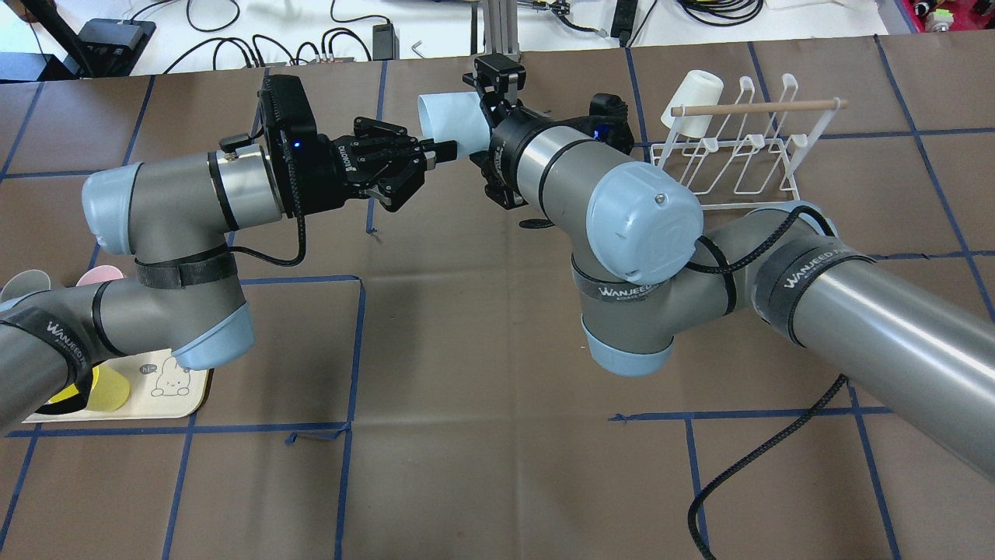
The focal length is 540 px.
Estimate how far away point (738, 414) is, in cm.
77.3
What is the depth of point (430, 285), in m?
0.882
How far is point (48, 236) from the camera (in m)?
0.966
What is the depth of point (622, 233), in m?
0.355
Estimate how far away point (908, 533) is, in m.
0.704
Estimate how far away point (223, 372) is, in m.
0.840
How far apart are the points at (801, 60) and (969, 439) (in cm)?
96.0
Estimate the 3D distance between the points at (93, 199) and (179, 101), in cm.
76.2
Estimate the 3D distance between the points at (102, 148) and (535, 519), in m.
1.042
